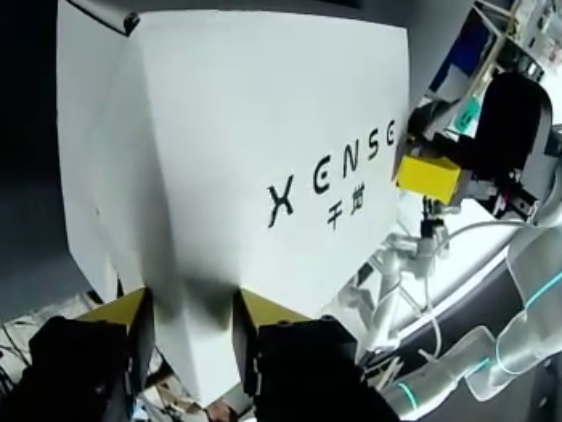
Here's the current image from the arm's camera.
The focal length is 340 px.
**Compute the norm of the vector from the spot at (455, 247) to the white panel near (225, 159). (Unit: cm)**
522 cm

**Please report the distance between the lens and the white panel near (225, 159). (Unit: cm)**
9 cm

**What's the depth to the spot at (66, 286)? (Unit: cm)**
19 cm

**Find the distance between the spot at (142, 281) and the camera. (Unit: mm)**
112 mm

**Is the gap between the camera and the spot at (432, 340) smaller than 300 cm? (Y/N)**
N

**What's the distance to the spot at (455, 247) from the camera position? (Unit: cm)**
456 cm

